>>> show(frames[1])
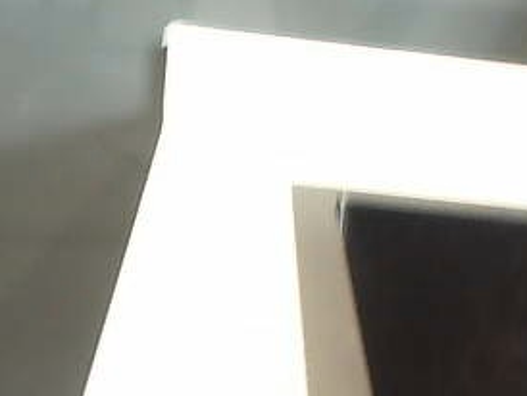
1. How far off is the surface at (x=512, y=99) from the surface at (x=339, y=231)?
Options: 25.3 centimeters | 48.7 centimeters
25.3 centimeters
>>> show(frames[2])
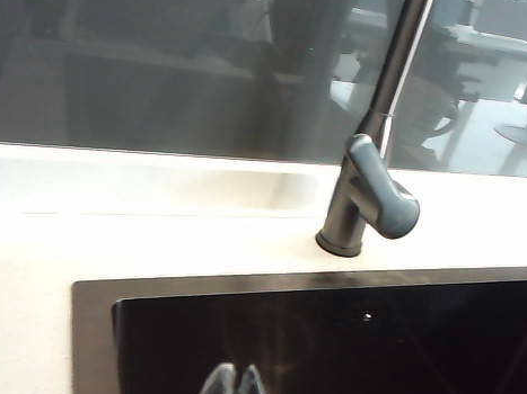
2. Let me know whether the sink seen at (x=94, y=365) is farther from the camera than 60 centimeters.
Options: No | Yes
No
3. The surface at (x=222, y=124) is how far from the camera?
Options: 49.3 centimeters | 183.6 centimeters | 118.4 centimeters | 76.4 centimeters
49.3 centimeters
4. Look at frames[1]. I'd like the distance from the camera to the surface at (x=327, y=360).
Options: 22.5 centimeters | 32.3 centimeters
32.3 centimeters
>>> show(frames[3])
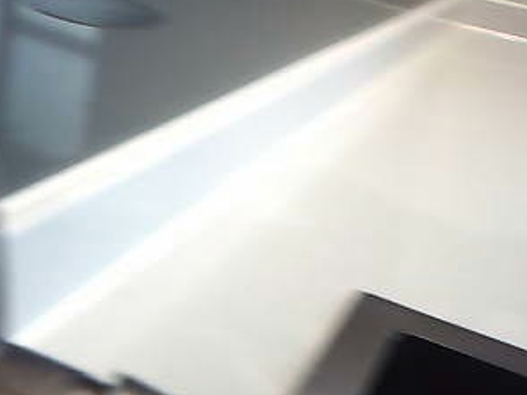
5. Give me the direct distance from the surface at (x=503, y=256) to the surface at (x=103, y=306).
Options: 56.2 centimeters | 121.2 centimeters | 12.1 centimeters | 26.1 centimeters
26.1 centimeters
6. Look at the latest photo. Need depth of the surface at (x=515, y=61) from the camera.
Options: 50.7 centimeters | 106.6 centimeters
106.6 centimeters
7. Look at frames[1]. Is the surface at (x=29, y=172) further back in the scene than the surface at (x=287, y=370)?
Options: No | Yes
Yes
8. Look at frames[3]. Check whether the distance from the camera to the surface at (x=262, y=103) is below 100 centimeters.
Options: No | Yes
Yes
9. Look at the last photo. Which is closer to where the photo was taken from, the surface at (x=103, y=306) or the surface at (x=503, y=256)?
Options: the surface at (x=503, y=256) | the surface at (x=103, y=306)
the surface at (x=103, y=306)
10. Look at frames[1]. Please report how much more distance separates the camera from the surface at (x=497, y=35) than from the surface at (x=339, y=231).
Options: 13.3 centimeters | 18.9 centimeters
18.9 centimeters
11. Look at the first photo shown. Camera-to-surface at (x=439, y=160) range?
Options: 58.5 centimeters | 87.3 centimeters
58.5 centimeters
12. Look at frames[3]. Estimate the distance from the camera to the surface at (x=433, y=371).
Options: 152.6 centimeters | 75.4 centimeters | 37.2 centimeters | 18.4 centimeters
37.2 centimeters
